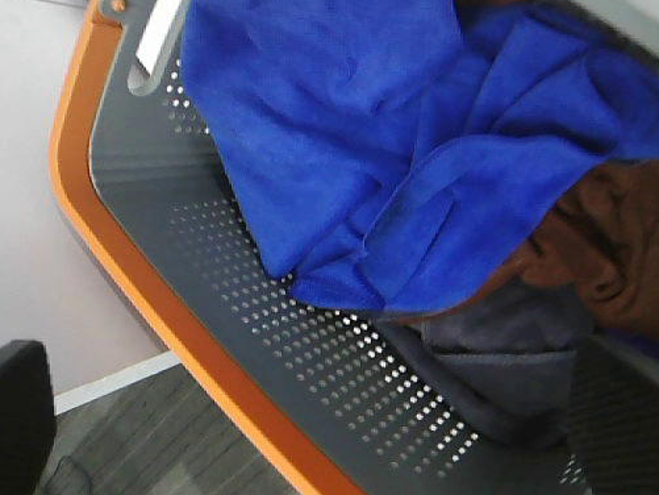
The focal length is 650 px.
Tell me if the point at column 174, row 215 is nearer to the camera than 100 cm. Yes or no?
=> yes
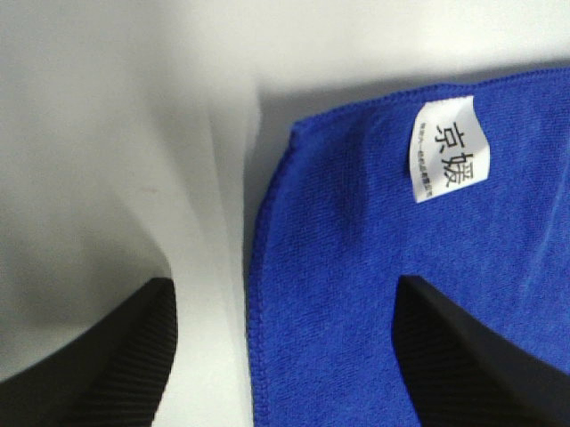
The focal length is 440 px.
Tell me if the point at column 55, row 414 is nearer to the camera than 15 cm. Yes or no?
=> yes
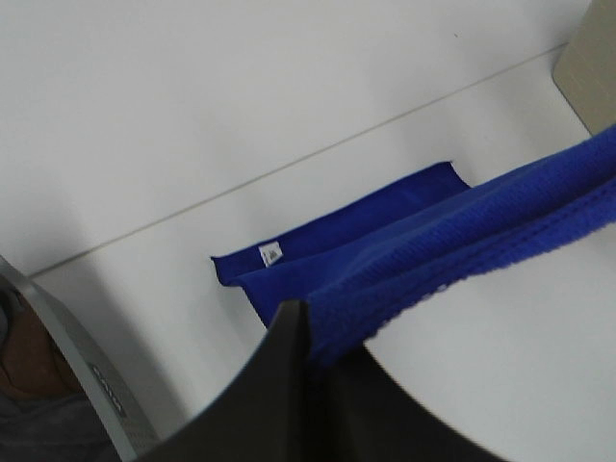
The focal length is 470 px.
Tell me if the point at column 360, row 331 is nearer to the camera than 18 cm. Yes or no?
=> yes
